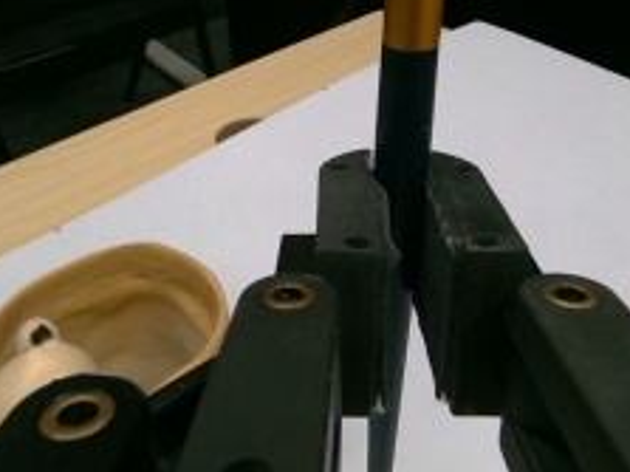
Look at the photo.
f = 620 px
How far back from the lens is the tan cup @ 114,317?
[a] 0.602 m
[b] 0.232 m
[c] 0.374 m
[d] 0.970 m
b
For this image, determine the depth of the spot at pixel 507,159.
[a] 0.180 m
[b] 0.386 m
b
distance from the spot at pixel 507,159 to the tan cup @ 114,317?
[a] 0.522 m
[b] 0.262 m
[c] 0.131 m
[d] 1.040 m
b
